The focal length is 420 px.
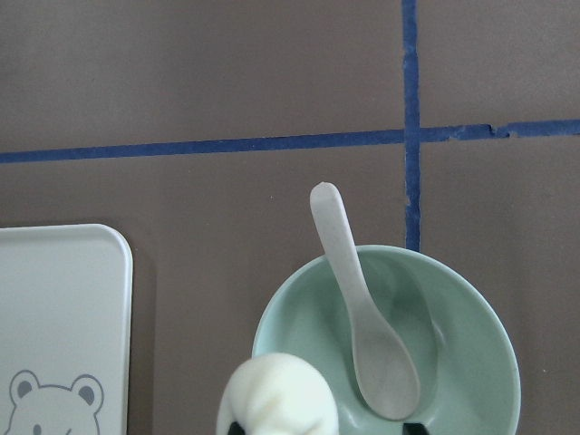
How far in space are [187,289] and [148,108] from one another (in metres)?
0.15

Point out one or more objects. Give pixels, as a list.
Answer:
- bun [276, 399]

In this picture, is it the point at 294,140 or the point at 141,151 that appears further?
the point at 141,151

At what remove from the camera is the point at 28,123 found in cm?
38.2

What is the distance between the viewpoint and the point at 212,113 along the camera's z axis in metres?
0.33

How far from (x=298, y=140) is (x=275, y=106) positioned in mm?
34

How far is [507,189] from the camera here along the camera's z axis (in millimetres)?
263

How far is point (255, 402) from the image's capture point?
0.606ft

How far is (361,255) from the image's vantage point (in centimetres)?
23.3

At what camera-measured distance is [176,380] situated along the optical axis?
12.19 inches

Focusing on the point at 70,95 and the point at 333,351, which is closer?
the point at 333,351

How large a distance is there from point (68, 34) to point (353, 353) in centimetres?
36.9

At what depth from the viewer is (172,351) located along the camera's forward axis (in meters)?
0.31

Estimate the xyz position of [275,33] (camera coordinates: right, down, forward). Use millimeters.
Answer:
(-12, -140, 322)

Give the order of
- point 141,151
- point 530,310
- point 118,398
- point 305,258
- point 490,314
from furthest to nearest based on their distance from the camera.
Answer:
1. point 141,151
2. point 118,398
3. point 305,258
4. point 530,310
5. point 490,314

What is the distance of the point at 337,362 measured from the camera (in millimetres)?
267

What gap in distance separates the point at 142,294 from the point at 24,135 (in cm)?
19.4

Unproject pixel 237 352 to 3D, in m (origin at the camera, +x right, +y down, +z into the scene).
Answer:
(-0.038, 0.097, 0.299)
